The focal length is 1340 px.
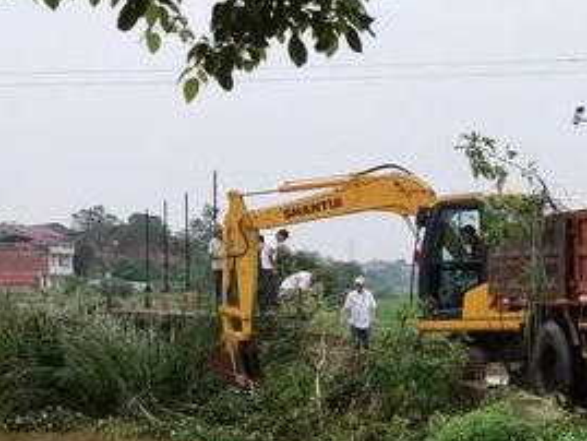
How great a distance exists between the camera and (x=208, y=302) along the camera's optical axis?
17324 millimetres

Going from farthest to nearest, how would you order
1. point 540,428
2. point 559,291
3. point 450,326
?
point 450,326
point 559,291
point 540,428

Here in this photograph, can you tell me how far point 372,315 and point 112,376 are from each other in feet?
10.6

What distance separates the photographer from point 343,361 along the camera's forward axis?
14431mm

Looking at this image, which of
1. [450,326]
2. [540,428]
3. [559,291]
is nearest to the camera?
[540,428]

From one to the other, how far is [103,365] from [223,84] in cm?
1136

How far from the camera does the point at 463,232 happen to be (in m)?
16.5

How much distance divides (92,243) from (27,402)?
58106mm

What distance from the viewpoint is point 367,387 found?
1359 centimetres

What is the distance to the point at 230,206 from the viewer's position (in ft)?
54.1

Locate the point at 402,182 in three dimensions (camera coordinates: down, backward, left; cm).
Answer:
(-47, -1642, -134)

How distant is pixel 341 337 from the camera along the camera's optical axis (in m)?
15.0

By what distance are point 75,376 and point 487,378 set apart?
4.82 meters

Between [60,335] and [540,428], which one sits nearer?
[540,428]

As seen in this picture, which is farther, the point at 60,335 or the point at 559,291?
the point at 60,335

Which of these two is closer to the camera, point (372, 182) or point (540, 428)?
point (540, 428)

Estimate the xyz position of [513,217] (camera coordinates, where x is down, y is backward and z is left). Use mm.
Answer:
(-34, -13839, -2293)

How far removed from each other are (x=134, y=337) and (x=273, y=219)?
218 centimetres

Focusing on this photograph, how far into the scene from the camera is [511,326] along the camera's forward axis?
50.6 feet

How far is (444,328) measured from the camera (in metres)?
15.8

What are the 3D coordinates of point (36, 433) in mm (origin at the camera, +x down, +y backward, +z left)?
(2405, -15315, 2901)

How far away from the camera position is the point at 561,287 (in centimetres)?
1345

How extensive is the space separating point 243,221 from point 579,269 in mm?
4709
